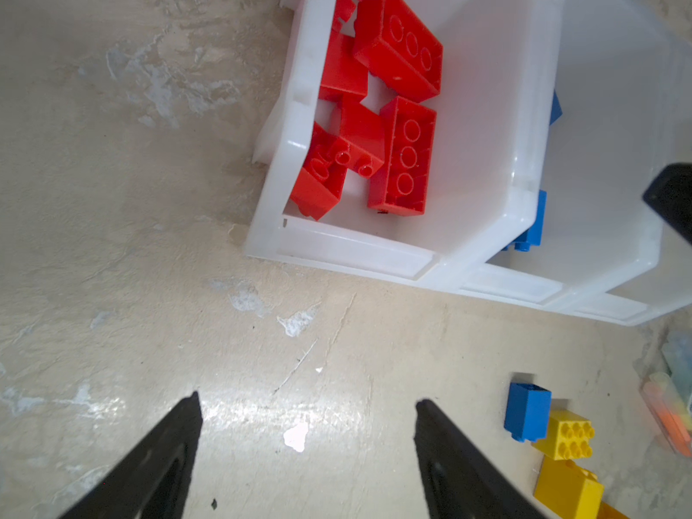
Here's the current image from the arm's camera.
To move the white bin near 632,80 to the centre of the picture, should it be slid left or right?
left
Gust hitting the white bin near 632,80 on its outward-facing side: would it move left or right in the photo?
left
